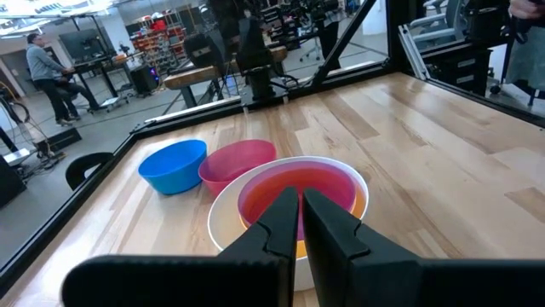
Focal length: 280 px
| the yellow bowl seen at 362,202 approach depth from the fingertips | 12.1 cm. |
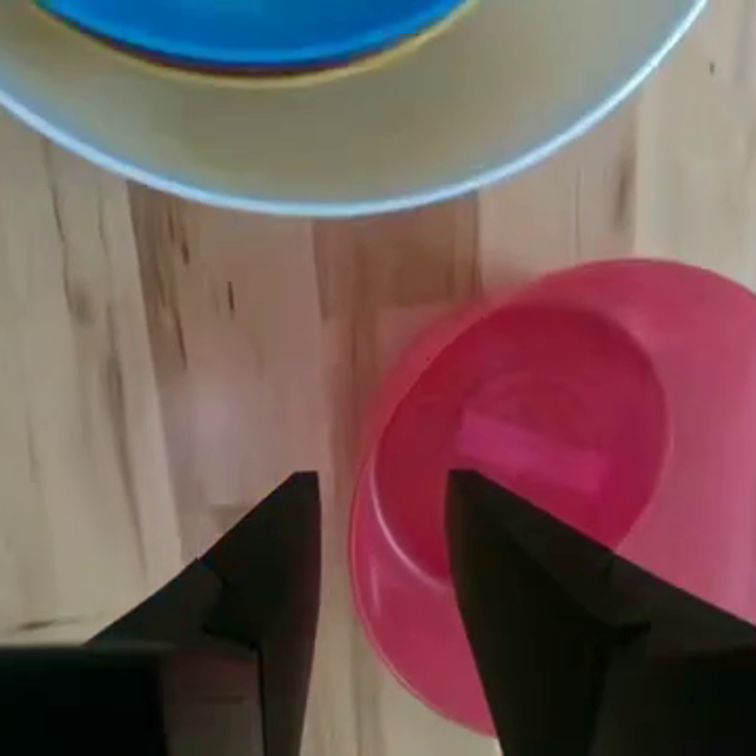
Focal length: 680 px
| the red-pink bowl seen at 599,473 approach depth from the fingertips | 6.7 cm. |
